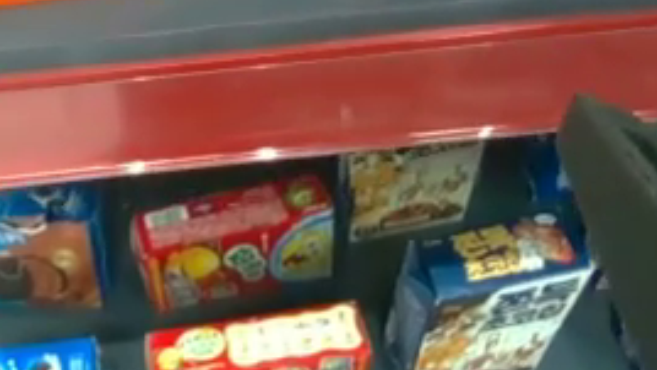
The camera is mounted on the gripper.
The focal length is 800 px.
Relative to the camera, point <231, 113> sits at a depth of 22.8cm.
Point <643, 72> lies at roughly 25.1cm from the camera.
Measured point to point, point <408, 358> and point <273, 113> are 30.0cm apart.
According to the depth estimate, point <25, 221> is 48.5cm from the camera.
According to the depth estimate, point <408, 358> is 49.7cm from the camera.
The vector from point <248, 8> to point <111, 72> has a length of 4.4cm.
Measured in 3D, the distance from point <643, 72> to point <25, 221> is 37.0cm.
